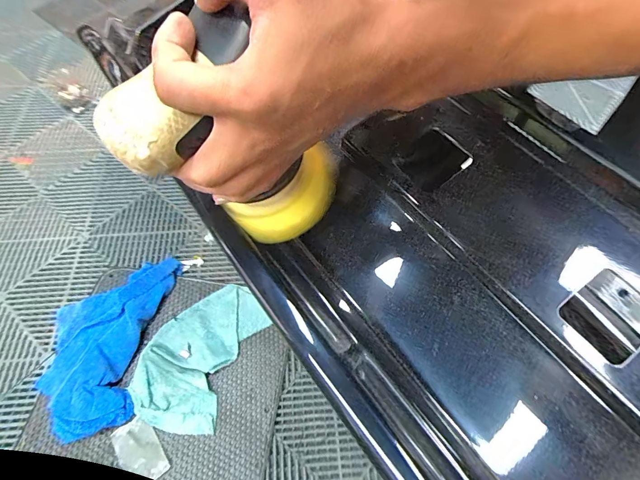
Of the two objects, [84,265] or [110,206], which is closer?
[84,265]

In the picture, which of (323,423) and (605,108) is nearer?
(605,108)

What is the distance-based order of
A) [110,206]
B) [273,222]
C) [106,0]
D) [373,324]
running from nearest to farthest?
[273,222], [373,324], [110,206], [106,0]

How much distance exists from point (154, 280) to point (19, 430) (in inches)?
13.64

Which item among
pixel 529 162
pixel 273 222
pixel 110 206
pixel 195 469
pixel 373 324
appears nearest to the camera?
pixel 273 222

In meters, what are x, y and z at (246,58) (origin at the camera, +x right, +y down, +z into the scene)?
(-0.033, -0.082, 0.160)

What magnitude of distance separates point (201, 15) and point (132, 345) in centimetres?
67.0

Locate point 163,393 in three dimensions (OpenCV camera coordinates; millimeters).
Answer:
(-287, 282, 649)

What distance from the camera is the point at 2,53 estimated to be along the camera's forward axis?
43.98 inches

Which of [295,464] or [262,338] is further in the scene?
[262,338]

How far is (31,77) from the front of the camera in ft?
3.56

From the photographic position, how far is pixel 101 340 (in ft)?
2.23

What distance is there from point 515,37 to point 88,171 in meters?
1.03

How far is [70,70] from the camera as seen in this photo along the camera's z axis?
1027 millimetres

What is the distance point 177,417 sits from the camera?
64.2 centimetres

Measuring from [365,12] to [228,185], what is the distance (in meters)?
0.12

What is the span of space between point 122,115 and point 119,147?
0.065 feet

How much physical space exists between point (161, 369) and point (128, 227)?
1.199 ft

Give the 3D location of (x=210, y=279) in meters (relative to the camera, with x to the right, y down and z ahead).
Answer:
(-0.247, 0.088, 0.796)

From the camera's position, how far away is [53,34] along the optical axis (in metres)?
1.25

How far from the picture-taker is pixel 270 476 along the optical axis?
0.62 metres

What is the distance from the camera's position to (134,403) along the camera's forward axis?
0.64 metres

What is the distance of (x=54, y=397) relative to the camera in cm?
64.0
